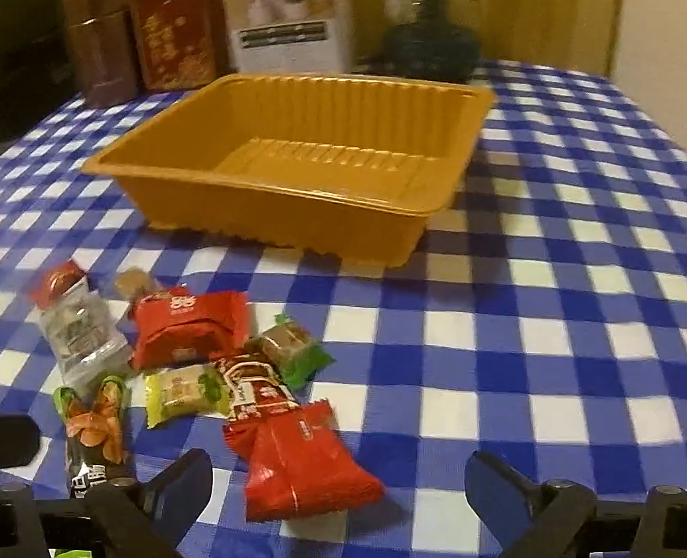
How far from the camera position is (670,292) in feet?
0.933

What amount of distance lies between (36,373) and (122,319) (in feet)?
0.220

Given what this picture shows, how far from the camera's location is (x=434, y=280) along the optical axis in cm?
30.2

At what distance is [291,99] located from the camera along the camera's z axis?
45.6cm

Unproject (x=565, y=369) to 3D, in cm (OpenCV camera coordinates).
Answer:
(11.8, 4.6, 24.2)

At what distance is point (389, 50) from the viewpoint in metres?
0.605

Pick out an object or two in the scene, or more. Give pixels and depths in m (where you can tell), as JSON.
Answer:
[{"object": "white box", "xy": [290, 13], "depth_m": 0.535}, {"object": "long green-ended snack stick", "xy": [97, 438], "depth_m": 0.202}, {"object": "empty orange plastic tray", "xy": [273, 212], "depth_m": 0.310}, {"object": "red packet", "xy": [300, 464], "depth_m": 0.179}, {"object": "glass jar", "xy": [429, 13]}]

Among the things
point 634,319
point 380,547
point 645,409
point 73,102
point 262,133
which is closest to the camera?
point 380,547

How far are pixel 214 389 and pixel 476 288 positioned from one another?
0.164 metres

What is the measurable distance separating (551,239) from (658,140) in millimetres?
288

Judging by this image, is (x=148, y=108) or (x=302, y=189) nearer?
(x=302, y=189)

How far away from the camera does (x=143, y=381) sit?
256 mm

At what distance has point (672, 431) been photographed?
0.204 m

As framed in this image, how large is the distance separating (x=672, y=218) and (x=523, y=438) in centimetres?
27.1

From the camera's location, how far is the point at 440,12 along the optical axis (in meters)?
0.536

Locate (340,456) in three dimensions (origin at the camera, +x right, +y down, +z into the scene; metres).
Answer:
(-0.001, 0.068, 0.182)

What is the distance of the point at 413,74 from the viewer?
0.598m

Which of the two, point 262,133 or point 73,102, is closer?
point 262,133
